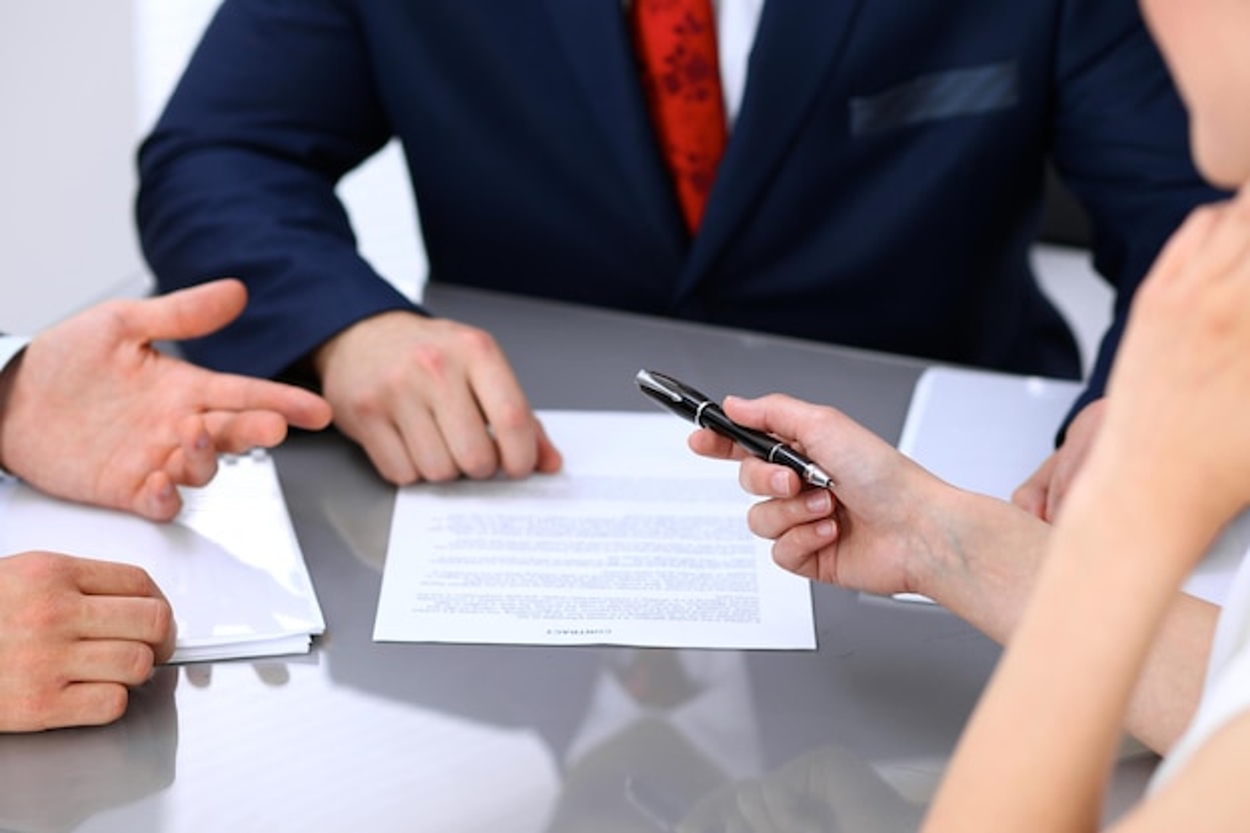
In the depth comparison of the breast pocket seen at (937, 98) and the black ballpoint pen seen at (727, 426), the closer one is the black ballpoint pen.
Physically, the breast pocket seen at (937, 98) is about 0.10m in length.
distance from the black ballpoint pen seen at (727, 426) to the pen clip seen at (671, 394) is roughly 0.04m
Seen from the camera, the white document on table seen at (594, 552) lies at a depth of 1.28m.
